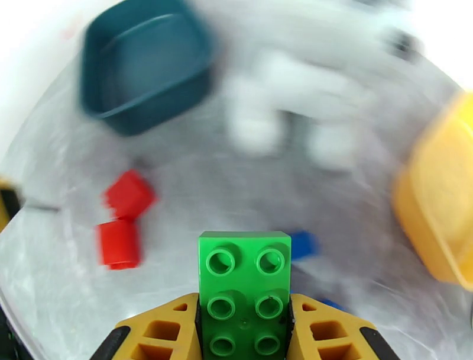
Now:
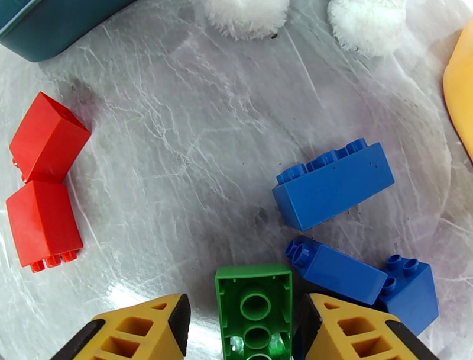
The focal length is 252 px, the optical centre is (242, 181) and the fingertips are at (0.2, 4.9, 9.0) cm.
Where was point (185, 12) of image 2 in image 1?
[219, 129]
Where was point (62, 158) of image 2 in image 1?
[138, 210]
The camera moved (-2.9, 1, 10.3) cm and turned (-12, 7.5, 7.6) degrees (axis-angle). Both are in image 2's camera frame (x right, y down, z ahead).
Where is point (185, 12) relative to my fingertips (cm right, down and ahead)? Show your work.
Match in image 1: (219, 129)
Lens distortion: too large to triangulate
Depth ≈ 13.1 cm
Right of the camera ≈ -3.7 cm
Down from the camera ≈ -11.0 cm
Offset = (right, down, depth) - fingertips = (-3.7, -11.0, 13.1) - (0.2, 4.9, 9.0) = (-3.9, -15.9, 4.1) cm
Would the fingertips close on that exact spot? no
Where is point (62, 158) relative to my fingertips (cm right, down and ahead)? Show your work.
Match in image 1: (138, 210)
Lens distortion: too large to triangulate
Depth ≈ 10.7 cm
Right of the camera ≈ -9.8 cm
Down from the camera ≈ -1.2 cm
Offset = (right, down, depth) - fingertips = (-9.8, -1.2, 10.7) - (0.2, 4.9, 9.0) = (-10.0, -6.1, 1.7) cm
Would the fingertips close on that exact spot? no
